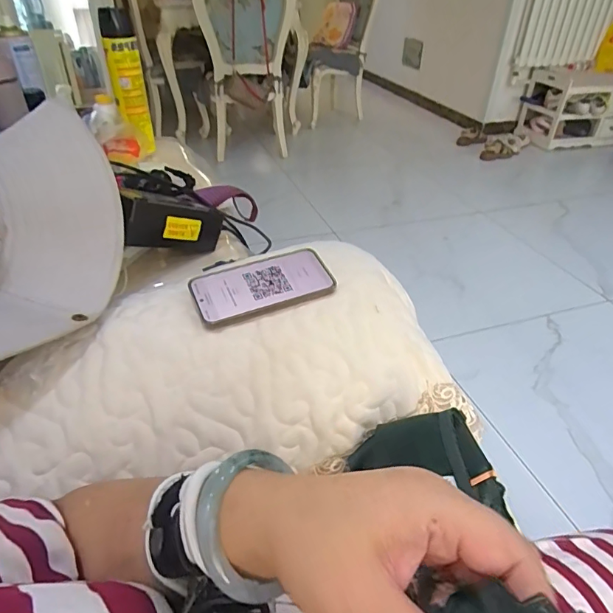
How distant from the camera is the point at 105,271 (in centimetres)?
49.4

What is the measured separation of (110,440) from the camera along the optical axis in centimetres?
41.9

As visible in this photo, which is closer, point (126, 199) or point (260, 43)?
point (126, 199)

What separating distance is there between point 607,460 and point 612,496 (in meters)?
0.109

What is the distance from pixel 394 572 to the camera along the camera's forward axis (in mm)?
192

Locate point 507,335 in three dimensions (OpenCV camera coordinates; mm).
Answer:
(684, 98, 1565)

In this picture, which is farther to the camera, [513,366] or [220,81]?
[220,81]

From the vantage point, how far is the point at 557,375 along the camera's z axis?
1.413m

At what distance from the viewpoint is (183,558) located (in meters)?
0.249

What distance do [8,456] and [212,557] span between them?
269mm

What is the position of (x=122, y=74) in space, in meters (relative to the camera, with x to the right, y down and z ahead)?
(-0.368, -0.464, 0.919)

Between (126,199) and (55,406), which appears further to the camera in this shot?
(126,199)

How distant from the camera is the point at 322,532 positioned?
7.87 inches

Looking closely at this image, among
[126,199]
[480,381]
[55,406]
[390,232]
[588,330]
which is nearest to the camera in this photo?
[55,406]

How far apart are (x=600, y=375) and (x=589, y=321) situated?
0.295 metres

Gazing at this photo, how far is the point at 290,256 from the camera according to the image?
1.758 ft

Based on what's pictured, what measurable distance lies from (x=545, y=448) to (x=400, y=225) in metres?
1.215

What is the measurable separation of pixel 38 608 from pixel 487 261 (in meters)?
1.950

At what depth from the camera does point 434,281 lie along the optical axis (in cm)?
179.1

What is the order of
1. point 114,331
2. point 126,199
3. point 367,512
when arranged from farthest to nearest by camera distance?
point 126,199
point 114,331
point 367,512

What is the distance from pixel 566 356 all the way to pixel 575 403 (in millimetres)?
207

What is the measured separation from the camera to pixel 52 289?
479mm

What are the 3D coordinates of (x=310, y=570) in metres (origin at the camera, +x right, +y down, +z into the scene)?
(0.002, 0.113, 0.198)
